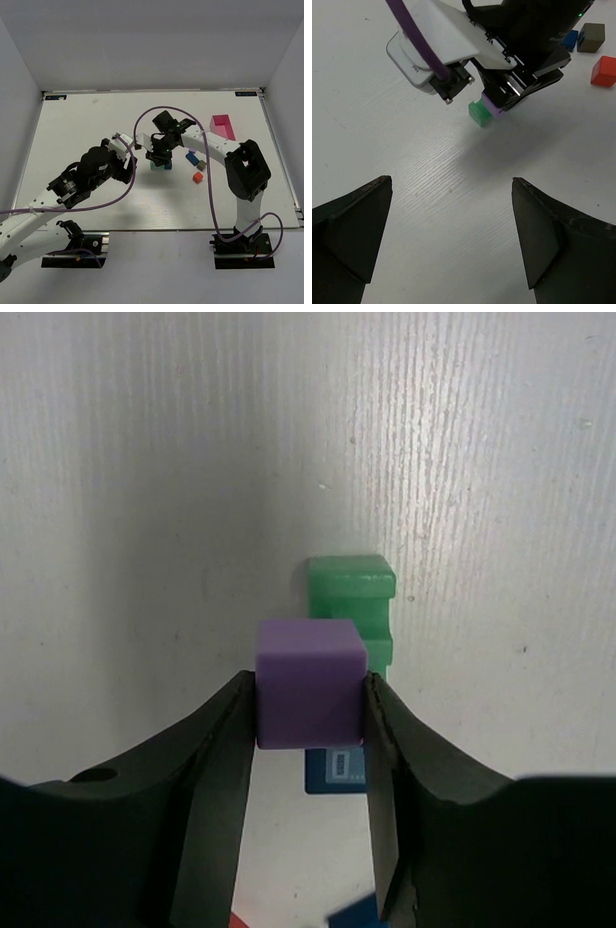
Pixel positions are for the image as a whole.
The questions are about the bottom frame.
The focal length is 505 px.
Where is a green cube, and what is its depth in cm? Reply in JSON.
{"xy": [355, 585], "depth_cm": 17.2}
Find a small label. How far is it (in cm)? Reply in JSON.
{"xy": [334, 769], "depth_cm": 19.3}
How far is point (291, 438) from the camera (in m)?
0.182
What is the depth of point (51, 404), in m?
0.176
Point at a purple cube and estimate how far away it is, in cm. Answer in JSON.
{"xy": [310, 677], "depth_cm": 13.4}
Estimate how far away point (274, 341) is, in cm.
17.2
